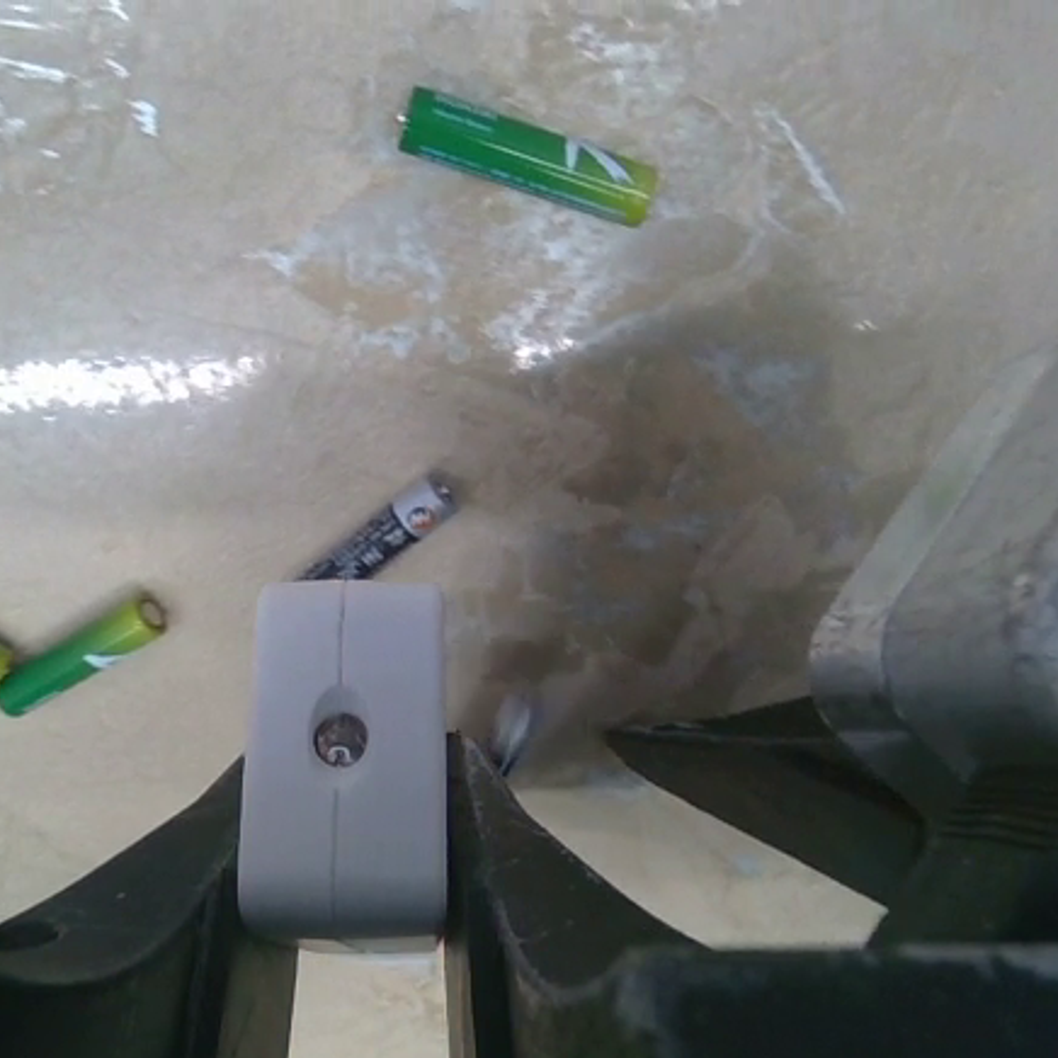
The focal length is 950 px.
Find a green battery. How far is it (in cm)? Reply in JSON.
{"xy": [561, 168], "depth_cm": 15.3}
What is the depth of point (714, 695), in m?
0.219
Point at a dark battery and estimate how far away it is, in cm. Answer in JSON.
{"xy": [421, 510], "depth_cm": 18.5}
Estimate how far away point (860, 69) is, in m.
0.154
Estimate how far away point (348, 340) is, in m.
0.177
